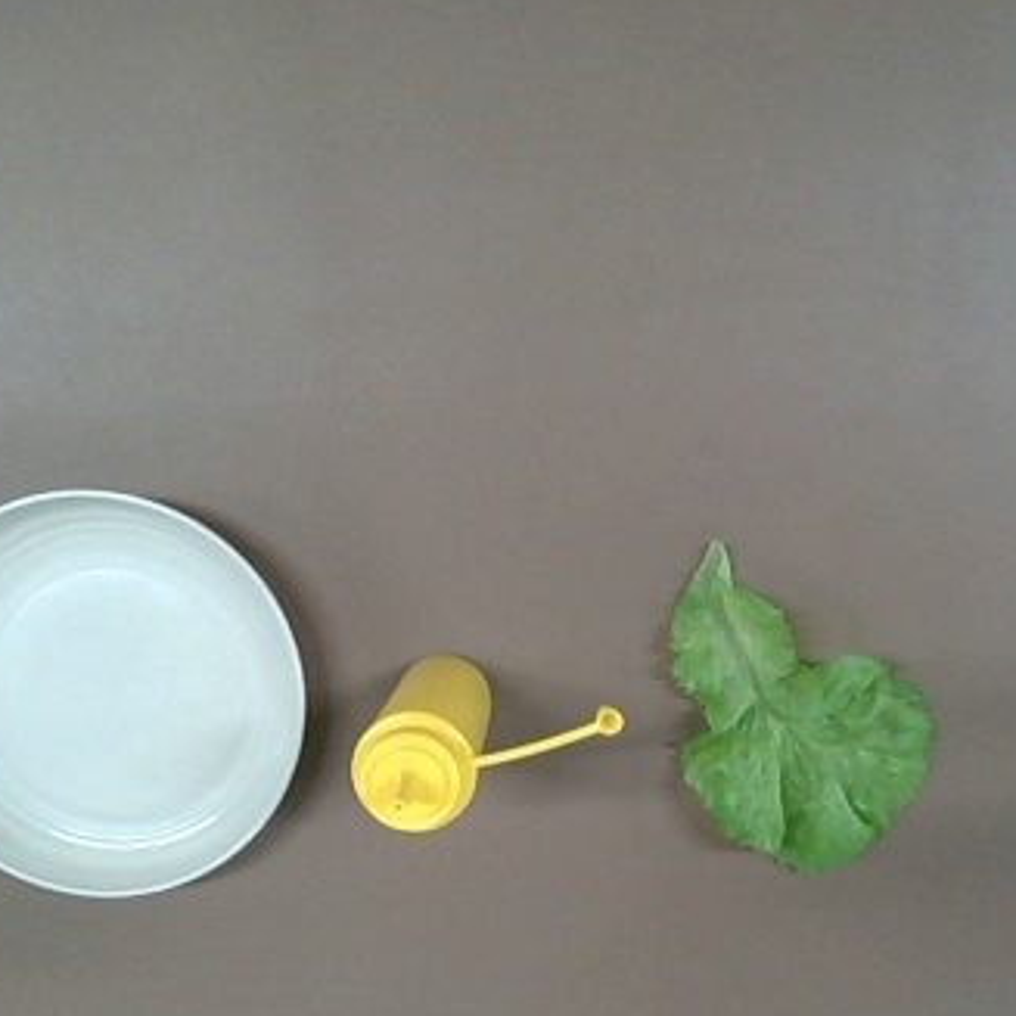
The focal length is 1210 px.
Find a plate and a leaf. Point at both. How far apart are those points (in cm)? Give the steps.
Plate: pixel (91, 660), depth ≈ 58.7 cm
Leaf: pixel (809, 756), depth ≈ 58.8 cm
Difference in the image plane ≈ 35.4 cm
Depth difference = 58.8 - 58.7 = 0.1 cm
Total distance = √(difference in the image plane² + depth difference²) = √(35.4² + 0.1²) = 35.4 cm
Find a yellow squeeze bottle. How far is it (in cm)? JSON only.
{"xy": [414, 768], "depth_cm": 44.8}
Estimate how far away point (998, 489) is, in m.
0.586
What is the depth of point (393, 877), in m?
0.612
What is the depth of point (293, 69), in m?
0.548
